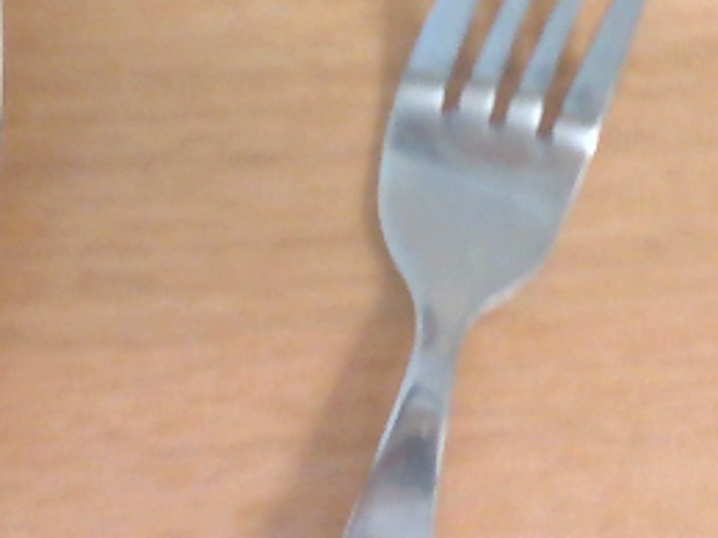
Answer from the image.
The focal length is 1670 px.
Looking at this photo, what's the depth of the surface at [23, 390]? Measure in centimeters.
22.2
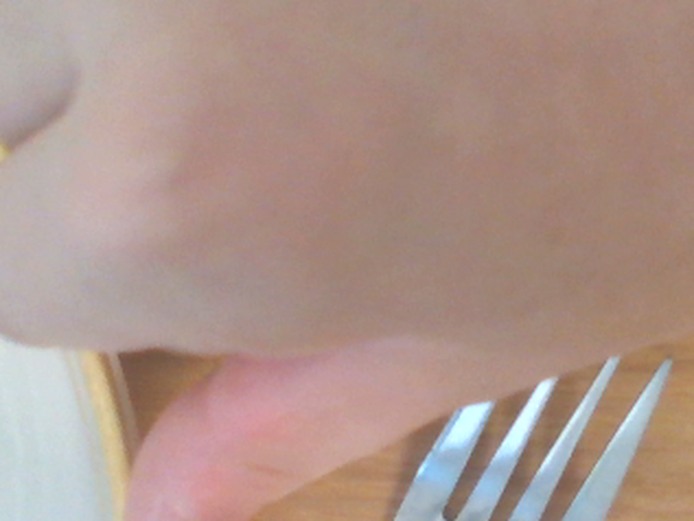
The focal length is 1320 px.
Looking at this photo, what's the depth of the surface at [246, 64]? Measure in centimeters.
10.9
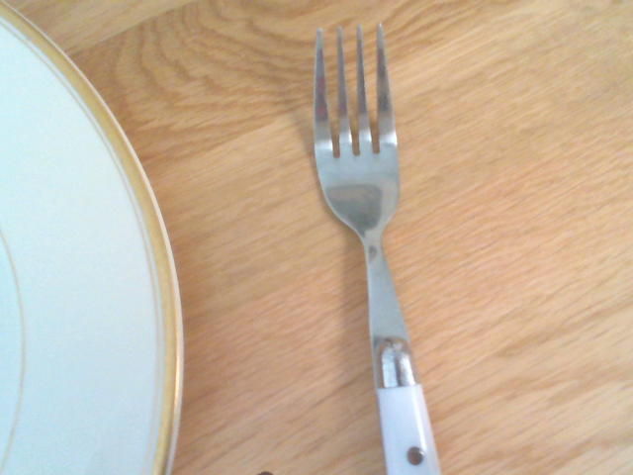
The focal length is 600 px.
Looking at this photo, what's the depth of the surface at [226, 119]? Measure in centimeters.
20.2
